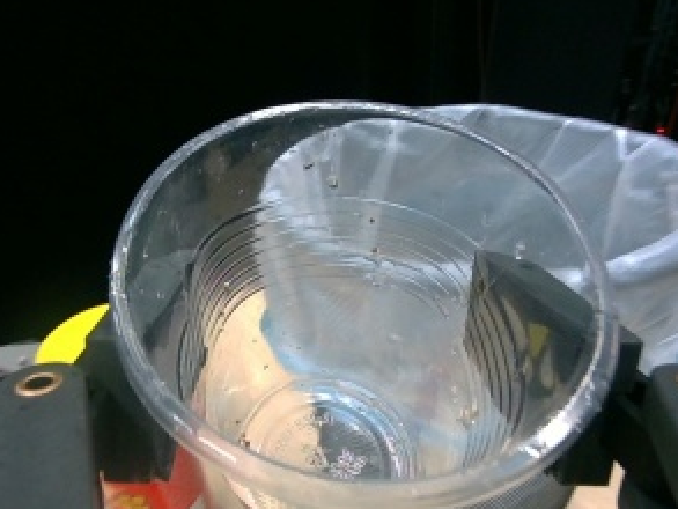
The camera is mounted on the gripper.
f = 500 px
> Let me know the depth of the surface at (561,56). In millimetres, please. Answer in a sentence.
Looking through the camera, the surface at (561,56) is about 1432 mm away.
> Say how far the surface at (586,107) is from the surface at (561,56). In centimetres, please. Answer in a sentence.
The vector from the surface at (586,107) to the surface at (561,56) has a length of 16.0 cm.
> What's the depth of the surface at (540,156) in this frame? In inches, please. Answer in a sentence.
The camera sees the surface at (540,156) at a depth of 14.6 in.
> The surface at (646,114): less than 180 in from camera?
yes
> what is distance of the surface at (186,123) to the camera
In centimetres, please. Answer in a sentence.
The camera sees the surface at (186,123) at a depth of 113.5 cm.
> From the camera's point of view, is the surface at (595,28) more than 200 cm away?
no
